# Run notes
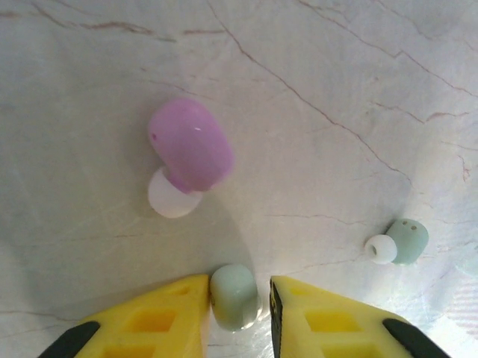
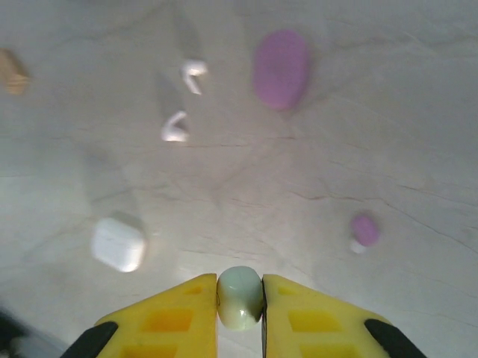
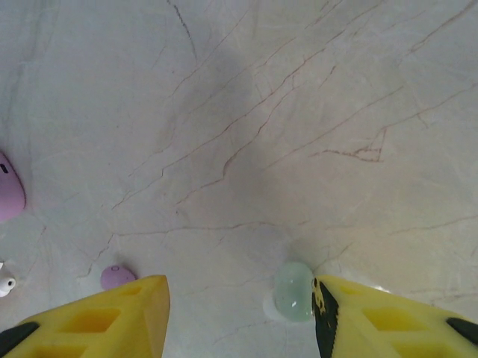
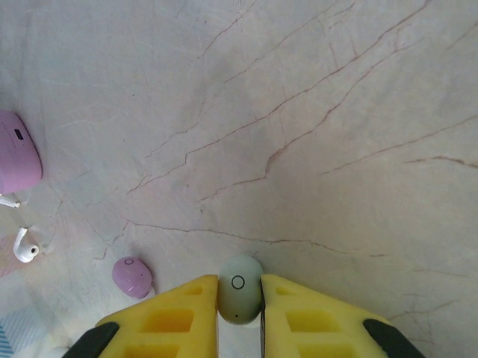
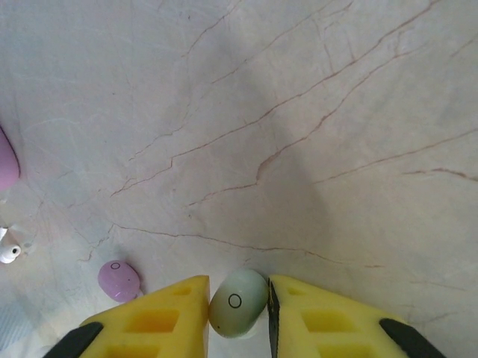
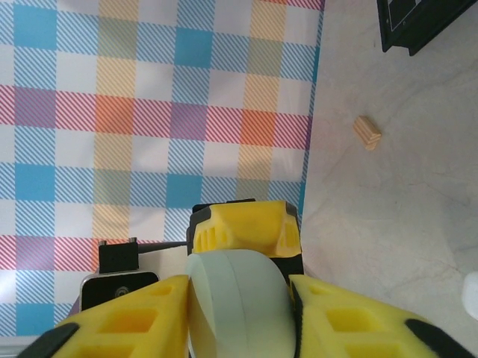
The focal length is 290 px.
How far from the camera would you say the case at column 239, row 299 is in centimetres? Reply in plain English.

About 7.8 centimeters.

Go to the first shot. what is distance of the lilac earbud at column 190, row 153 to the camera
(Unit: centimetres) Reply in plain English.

5.9 centimeters.

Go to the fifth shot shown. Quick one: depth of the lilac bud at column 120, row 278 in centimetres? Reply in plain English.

Its depth is about 13.6 centimeters.

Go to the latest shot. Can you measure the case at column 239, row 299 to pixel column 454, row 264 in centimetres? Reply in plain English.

Roughly 32.8 centimeters.

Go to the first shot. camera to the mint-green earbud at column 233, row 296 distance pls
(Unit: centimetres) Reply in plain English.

8.4 centimeters or so.

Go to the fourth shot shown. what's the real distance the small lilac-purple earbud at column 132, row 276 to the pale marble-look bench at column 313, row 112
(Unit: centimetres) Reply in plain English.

11.5 centimeters or so.

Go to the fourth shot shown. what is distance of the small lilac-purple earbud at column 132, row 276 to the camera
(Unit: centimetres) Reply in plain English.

Roughly 14.0 centimeters from the viewpoint.

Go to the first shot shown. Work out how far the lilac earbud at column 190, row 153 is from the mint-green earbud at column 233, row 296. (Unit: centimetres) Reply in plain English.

The distance is about 4.7 centimeters.

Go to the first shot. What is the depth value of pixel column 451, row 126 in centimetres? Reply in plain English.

I'd say 12.3 centimeters.

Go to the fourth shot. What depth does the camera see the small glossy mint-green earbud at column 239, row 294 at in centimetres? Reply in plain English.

Estimated at 8.3 centimeters.

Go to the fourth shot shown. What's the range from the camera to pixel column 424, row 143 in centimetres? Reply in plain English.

It's roughly 6.1 centimeters from the lens.

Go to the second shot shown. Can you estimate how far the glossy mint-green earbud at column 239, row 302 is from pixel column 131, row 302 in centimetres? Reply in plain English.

It comes to 26.5 centimeters.

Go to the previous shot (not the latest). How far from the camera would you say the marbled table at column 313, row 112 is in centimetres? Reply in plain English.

Depth: 6.8 centimeters.

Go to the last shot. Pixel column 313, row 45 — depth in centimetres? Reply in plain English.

Its depth is about 74.4 centimeters.

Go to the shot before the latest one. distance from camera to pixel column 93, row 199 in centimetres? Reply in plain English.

14.6 centimeters.

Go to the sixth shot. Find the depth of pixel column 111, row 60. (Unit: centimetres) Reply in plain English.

It's roughly 67.8 centimeters from the lens.

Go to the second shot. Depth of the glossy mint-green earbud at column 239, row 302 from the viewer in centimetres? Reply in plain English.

It's roughly 8.0 centimeters from the lens.

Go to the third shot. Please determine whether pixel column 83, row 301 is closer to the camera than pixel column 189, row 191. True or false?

true

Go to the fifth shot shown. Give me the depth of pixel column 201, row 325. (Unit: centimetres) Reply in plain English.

Somewhere near 7.2 centimeters.

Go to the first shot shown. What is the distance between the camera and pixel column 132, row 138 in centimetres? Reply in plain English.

Estimated at 6.6 centimeters.

